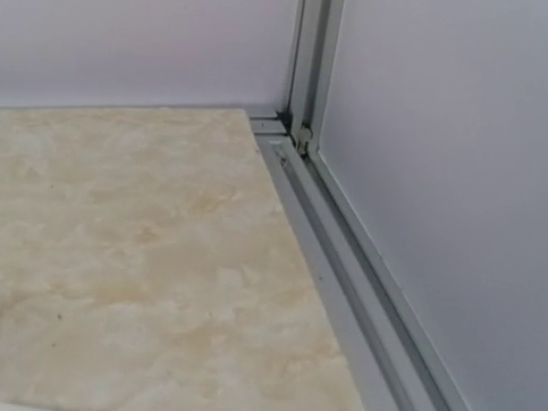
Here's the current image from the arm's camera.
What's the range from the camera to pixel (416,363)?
Looks like 26.8 centimeters.

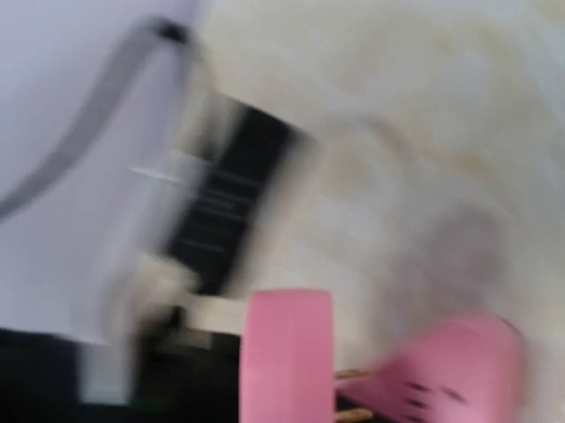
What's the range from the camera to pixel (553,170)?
Looks like 15.2 centimeters.

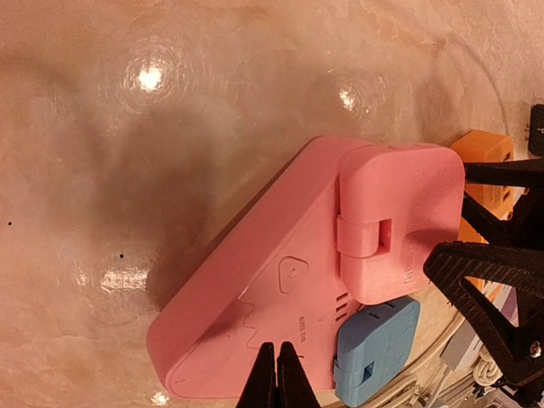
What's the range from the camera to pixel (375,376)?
Looks like 14.5 centimeters.

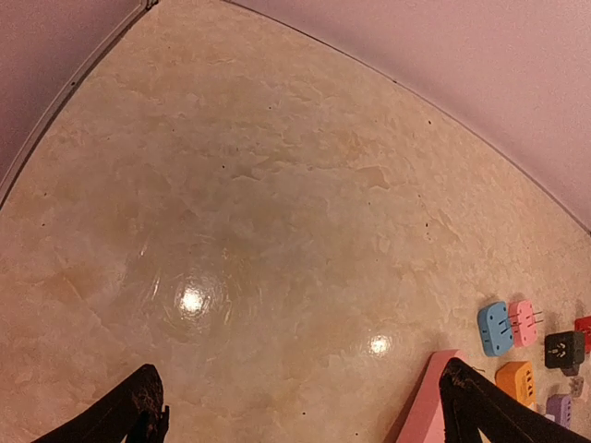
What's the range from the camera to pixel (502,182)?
Looks like 47.8 centimeters.

